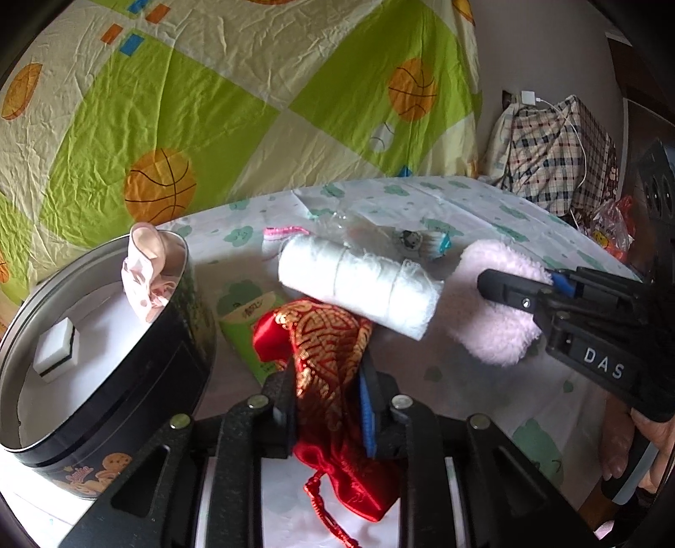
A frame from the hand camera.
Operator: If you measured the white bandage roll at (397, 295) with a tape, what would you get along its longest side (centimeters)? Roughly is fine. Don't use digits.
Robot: Seven centimetres
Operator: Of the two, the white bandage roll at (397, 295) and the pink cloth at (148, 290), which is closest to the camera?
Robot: The white bandage roll
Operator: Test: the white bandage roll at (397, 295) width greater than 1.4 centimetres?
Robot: Yep
